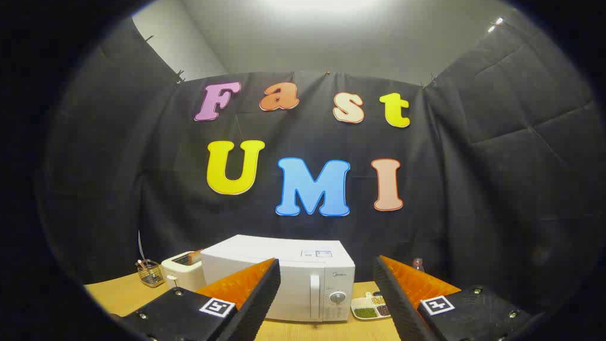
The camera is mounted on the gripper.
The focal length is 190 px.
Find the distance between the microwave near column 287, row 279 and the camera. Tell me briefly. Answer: The depth is 37 centimeters.
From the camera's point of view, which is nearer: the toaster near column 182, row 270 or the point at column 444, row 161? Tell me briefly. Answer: The closer one is the toaster near column 182, row 270.
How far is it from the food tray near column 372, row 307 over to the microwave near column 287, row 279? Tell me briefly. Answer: Straight line: 30 centimeters.
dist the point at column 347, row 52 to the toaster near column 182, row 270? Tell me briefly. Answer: 232 centimeters
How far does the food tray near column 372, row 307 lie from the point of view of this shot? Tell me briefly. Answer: Looks like 41 centimeters.
